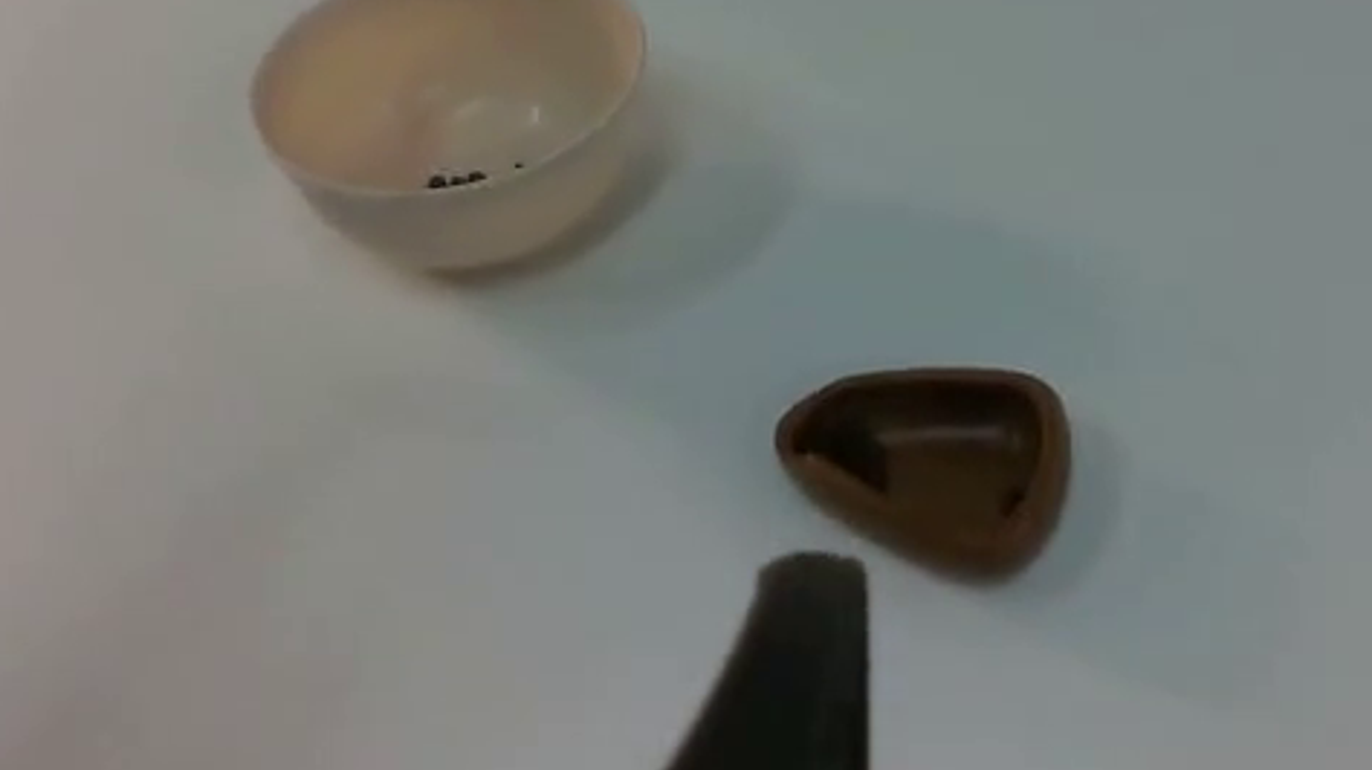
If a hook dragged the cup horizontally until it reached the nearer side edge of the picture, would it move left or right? right
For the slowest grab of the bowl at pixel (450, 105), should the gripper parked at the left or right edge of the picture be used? right
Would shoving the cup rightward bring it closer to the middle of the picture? no
